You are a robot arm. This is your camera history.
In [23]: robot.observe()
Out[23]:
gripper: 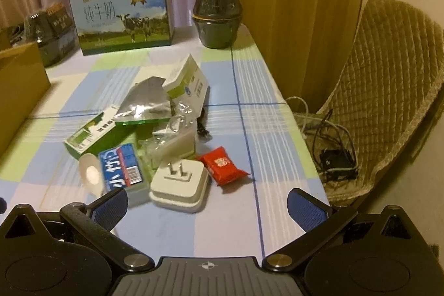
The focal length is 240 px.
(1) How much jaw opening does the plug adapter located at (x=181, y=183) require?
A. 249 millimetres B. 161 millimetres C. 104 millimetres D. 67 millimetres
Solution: D
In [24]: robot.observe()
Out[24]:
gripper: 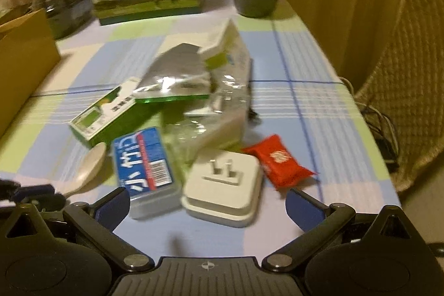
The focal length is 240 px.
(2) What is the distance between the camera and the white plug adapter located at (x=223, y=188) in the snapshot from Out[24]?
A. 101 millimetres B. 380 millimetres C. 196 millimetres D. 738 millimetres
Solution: C
